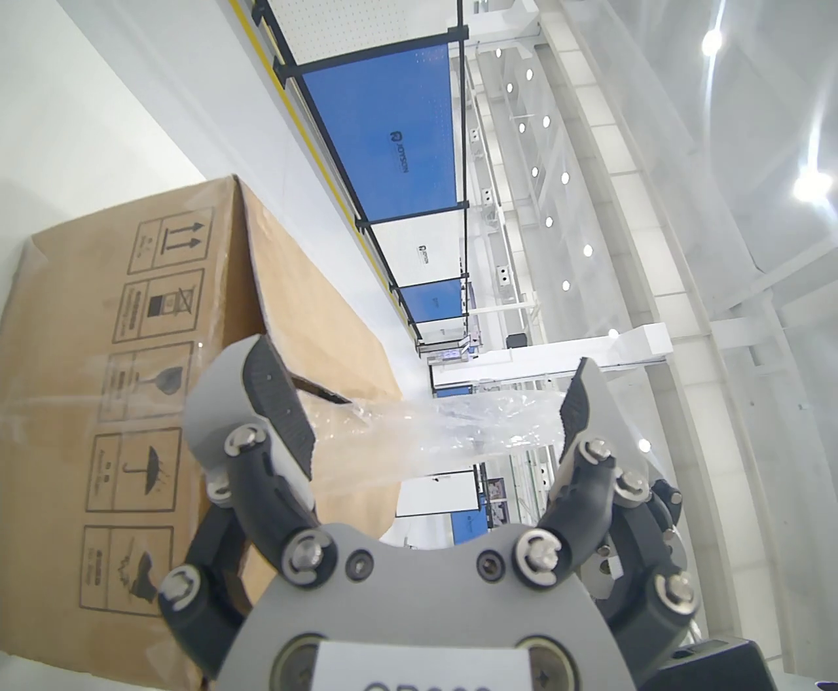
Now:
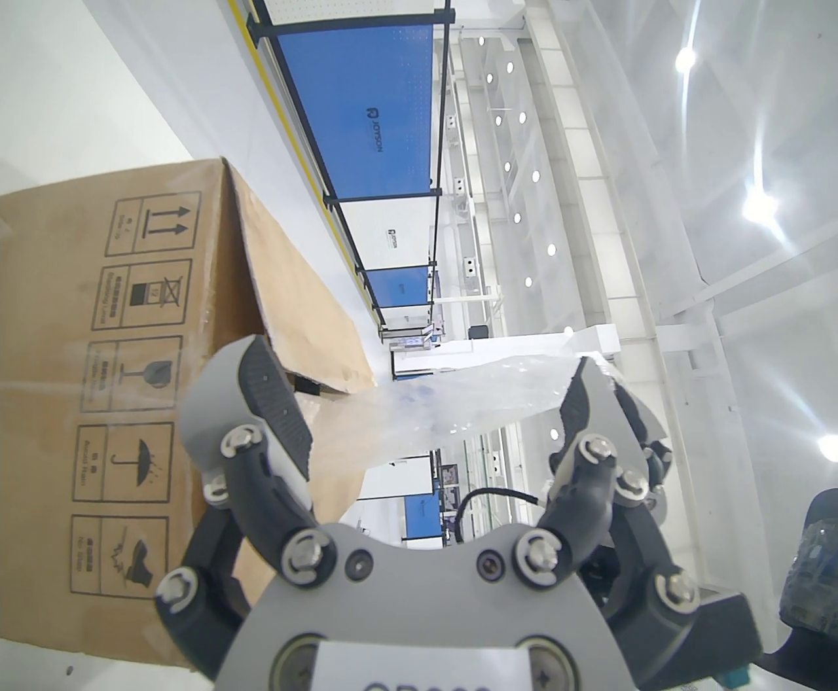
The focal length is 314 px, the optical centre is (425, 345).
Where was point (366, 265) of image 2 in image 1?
[400, 283]
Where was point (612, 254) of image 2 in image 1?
[655, 249]
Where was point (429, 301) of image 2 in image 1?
[464, 312]
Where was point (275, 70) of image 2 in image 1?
[303, 108]
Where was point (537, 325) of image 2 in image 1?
[578, 329]
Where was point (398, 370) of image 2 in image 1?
[437, 384]
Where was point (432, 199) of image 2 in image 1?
[460, 212]
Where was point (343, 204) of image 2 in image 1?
[374, 226]
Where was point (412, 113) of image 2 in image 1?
[434, 131]
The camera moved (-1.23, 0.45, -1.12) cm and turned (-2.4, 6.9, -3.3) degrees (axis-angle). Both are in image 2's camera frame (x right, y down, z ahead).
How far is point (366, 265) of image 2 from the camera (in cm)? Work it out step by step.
In image 1: (400, 283)
Lens distortion: small
With the camera's turn undone = (400, 283) rotated by (2.4, -6.9, 3.3) degrees = (365, 266)
Shift in x = 365 - 366 = -1 px, too small to triangulate
Depth by eye ≈ 410.7 cm
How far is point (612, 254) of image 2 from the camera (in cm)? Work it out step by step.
In image 1: (655, 249)
Lens distortion: small
With the camera's turn undone = (655, 249) rotated by (2.4, -6.9, 3.3) degrees = (609, 254)
Shift in x = 609 - 612 = -3 px, too small to triangulate
Depth by eye ≈ 547.9 cm
